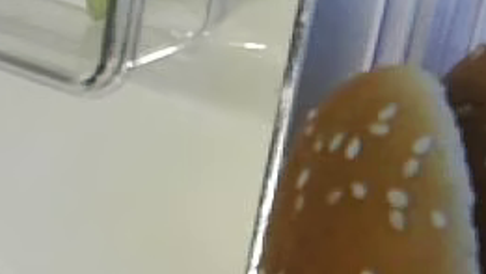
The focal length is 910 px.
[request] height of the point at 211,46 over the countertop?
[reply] It's 0.0 centimetres up.
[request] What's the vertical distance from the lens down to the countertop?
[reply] The camera is at 19.7 centimetres.
